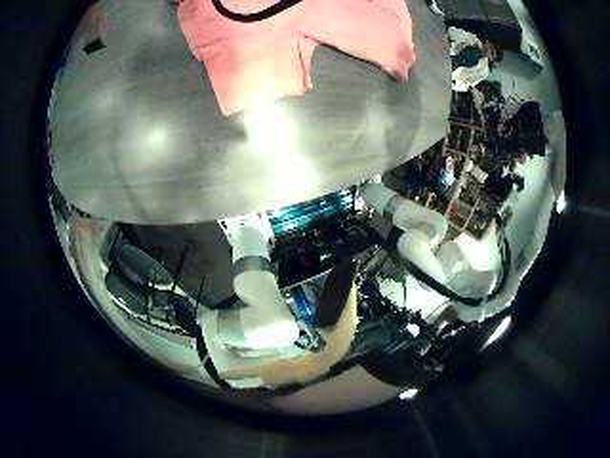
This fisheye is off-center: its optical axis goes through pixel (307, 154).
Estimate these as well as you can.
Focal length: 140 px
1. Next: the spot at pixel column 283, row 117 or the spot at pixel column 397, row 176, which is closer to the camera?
spot at pixel column 283, row 117
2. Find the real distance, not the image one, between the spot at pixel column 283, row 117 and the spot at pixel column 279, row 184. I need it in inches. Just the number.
5.3
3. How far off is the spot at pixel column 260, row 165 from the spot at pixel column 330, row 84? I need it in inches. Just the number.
8.0
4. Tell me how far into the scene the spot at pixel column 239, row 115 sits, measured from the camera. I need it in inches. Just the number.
8.6
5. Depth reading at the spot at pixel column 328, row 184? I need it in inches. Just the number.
13.5
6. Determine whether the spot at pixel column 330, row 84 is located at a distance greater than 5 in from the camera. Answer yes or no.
yes
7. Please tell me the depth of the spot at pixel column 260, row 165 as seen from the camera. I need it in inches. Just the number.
10.3
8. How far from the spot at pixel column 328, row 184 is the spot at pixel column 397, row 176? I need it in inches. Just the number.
73.1
